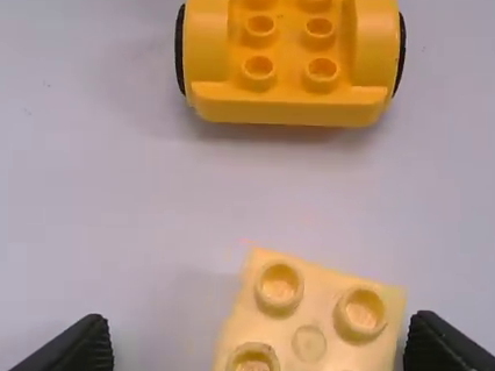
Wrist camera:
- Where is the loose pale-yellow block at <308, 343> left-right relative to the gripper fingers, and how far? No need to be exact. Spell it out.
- nine millimetres to the right
